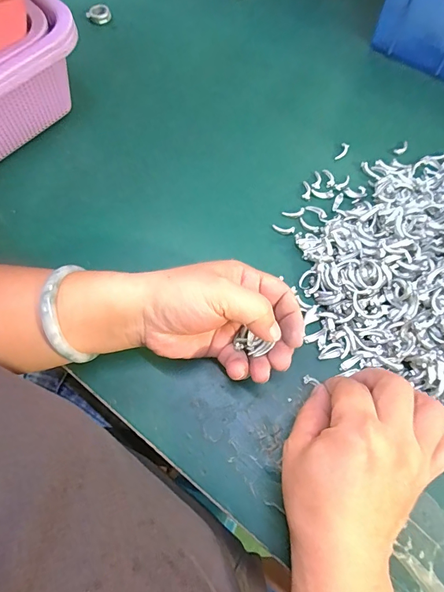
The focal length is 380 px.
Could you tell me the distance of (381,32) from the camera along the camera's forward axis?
0.402 meters

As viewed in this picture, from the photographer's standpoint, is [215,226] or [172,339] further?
[215,226]

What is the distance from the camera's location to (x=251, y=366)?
25.0 cm

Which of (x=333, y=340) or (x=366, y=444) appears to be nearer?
(x=366, y=444)

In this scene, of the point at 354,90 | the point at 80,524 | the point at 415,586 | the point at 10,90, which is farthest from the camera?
the point at 354,90

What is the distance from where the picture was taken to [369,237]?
0.314 m

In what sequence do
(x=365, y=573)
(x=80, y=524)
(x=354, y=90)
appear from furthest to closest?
(x=354, y=90) > (x=365, y=573) > (x=80, y=524)

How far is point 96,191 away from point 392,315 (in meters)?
0.277

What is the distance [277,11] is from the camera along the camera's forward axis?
1.466 ft

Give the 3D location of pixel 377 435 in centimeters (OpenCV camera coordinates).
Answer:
(8.1, 7.3, 20.2)

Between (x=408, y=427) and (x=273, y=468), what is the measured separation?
0.094m

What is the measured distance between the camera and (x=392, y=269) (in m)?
0.291

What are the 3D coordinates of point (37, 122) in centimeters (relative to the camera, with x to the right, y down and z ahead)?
(-17.7, -16.7, 35.3)

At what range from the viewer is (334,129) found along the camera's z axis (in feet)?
1.246

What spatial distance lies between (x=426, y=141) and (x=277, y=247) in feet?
0.617

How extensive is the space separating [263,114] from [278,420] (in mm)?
305

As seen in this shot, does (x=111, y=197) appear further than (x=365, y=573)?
Yes

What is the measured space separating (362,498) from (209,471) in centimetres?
10.5

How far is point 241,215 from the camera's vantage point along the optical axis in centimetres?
34.8

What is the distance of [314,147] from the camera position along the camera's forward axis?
1.214 ft

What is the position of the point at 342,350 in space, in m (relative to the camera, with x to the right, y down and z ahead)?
(0.091, 0.041, 0.288)

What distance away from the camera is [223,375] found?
287 mm

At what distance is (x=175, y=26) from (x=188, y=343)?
40.8 cm
